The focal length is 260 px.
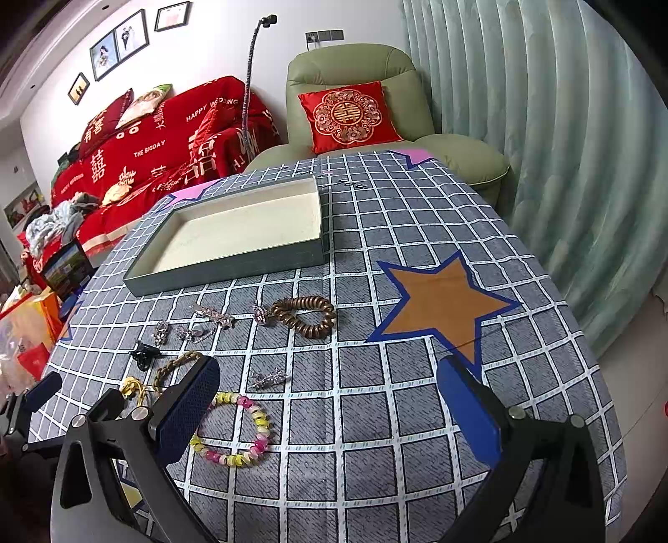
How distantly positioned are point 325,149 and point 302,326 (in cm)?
101.5

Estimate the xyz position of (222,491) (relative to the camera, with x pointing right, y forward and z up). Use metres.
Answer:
(-0.075, 0.129, -0.148)

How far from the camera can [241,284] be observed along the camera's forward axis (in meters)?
0.285

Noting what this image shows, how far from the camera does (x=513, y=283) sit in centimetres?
22.8

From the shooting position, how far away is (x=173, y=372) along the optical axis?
209mm

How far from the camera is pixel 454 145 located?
0.782 m

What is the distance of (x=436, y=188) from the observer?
406 millimetres

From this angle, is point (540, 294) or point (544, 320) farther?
point (540, 294)

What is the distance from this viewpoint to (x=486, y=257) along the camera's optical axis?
10.44 inches

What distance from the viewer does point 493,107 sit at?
0.662 meters

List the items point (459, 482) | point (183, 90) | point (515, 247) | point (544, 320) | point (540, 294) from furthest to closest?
point (183, 90), point (515, 247), point (540, 294), point (544, 320), point (459, 482)

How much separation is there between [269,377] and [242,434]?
52mm

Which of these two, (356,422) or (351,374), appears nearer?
(356,422)

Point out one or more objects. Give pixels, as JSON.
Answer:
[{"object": "bead bracelet", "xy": [233, 430]}]

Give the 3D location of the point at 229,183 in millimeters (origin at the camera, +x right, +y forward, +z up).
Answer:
(-240, 568, 254)

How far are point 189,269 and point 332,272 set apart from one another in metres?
0.170

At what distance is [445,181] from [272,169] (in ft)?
1.335

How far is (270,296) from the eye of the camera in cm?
26.4
